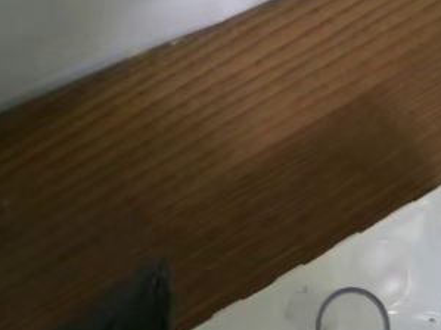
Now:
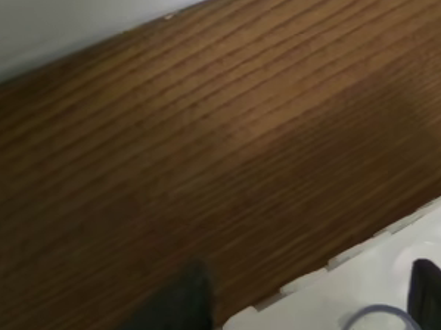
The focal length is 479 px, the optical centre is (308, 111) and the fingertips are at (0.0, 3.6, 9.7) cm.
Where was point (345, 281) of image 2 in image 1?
[318, 273]
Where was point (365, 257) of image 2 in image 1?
[334, 253]
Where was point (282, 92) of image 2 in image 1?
[278, 112]
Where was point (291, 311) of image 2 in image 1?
[273, 299]
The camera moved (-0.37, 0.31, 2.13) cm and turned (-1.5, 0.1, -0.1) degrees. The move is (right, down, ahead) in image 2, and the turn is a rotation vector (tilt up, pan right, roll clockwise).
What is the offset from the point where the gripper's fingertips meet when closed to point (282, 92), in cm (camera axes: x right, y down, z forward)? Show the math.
Match in image 1: (278, 112)
Lens distortion: small
Corrected for the turn = (278, 112) rotated by (1.5, -0.1, 0.1) degrees = (277, 99)
Disparity in y = 99 − 92 = 7 px, too small to triangulate
Estimated depth ≈ 24.2 cm
Right of the camera = (x − centre x) × depth ÷ focal length = (282 − 308) × 24.2 ÷ 479 = -1.3 cm
Down from the camera = (y − centre y) × depth ÷ focal length = (92 − 111) × 24.2 ÷ 479 = -1.0 cm
From the fingertips = (right, down, depth) − fingertips = (-1.3, -1.0, 24.2) − (0.0, 3.6, 9.7) = (-1.3, -4.6, 14.5) cm
Would closing now pinch that exact spot? no
